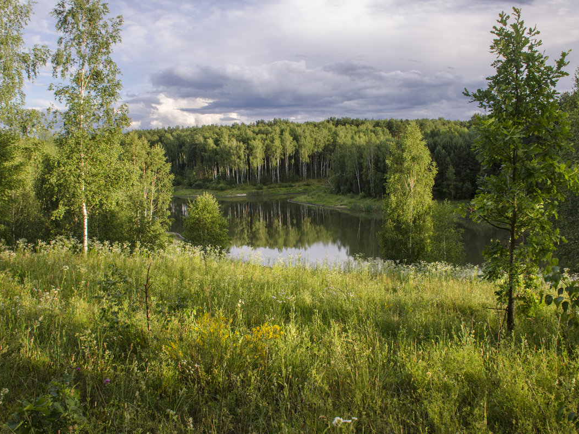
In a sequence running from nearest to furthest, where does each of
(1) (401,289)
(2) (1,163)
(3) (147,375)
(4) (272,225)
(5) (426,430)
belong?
(5) (426,430) → (3) (147,375) → (1) (401,289) → (2) (1,163) → (4) (272,225)

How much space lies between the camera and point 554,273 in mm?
1636

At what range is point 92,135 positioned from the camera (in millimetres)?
13426

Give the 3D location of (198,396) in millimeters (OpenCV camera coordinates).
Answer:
(-735, 1457, 2810)

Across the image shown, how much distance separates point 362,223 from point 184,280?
40.5 metres

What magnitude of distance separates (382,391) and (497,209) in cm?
246

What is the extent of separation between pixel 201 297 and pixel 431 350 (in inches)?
131

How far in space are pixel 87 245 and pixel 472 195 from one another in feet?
182

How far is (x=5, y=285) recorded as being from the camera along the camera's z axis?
5207 millimetres

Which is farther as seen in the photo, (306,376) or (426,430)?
(306,376)

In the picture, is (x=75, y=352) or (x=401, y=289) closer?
(x=75, y=352)

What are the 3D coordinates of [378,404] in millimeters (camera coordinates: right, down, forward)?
(691, 1447, 2658)

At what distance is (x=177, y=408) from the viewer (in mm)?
2728

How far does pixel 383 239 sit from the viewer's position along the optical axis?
21789 millimetres

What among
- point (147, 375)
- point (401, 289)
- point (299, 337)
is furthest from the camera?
point (401, 289)

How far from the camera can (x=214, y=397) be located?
2921 millimetres

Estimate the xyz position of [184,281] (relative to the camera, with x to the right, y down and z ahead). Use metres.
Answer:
(-1.76, 1.09, 5.83)

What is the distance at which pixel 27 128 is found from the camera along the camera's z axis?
1453cm

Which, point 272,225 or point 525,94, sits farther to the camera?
point 272,225

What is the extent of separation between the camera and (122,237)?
84.9ft

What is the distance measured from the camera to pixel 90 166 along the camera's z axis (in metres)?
13.4

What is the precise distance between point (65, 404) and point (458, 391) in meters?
2.75

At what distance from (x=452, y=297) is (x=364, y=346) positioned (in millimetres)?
2693
